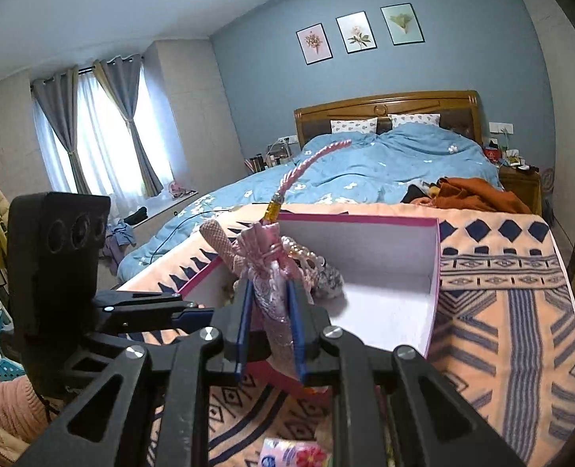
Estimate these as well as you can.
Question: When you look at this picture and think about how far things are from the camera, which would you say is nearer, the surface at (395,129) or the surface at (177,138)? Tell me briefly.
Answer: It's the surface at (395,129).

